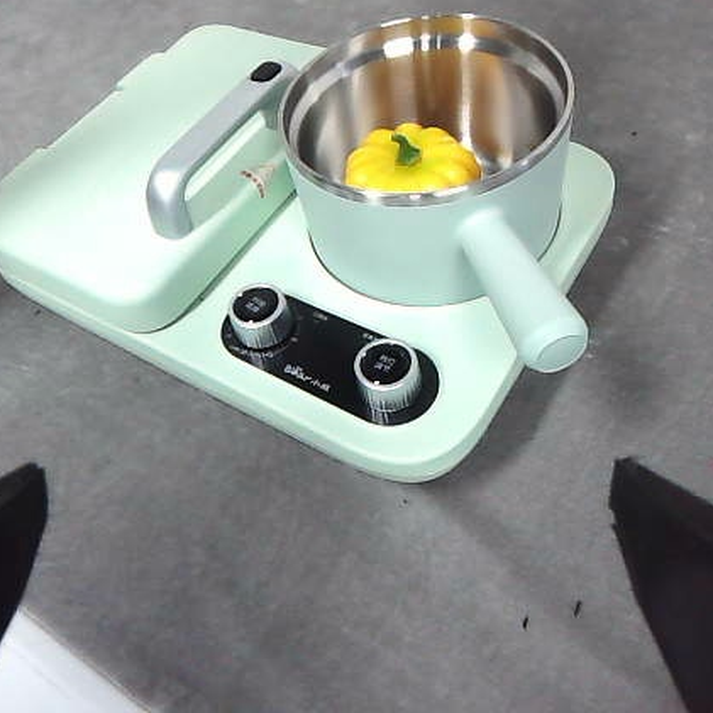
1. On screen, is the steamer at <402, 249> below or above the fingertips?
In the picture, the steamer at <402, 249> is above the fingertips.
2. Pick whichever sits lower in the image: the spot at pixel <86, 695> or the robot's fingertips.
The spot at pixel <86, 695> is lower in the image.
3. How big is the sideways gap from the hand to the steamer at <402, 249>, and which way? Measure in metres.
To line the gripper up with the steamer at <402, 249>, it needs to move 0.039m right.
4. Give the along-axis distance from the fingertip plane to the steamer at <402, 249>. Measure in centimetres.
The fingertips would draw level with the steamer at <402, 249> after a forward move of 27.7cm.
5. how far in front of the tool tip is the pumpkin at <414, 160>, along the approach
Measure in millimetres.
The pumpkin at <414, 160> lies ahead of the gripper tips, along the gripper axis, by 294mm.
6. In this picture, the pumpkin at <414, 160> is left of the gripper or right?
To bring the tool in line with the pumpkin at <414, 160>, nudge it right.
